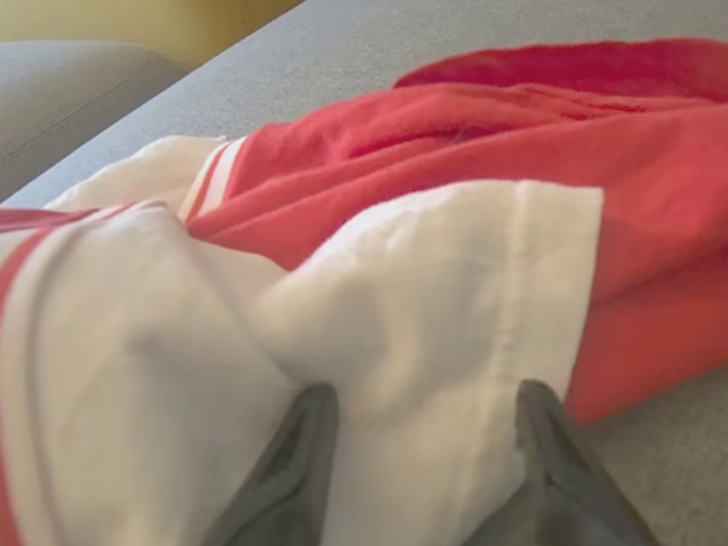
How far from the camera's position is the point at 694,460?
0.406 ft

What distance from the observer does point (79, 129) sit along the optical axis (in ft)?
1.764

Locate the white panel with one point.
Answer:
(423, 304)

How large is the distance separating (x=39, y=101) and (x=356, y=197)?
1.782ft

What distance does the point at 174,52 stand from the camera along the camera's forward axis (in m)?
0.634

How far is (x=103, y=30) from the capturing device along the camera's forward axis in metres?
0.702

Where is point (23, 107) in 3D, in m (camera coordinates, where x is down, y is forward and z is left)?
(-0.155, 0.566, 0.319)

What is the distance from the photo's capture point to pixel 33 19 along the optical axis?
0.807 m

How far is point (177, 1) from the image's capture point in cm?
57.7

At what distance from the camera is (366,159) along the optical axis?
0.154 metres

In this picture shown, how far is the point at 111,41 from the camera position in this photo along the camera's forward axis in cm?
66.0

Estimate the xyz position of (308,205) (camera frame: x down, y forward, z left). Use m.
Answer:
(-0.017, 0.148, 0.014)

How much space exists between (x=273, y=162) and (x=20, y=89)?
1.789ft
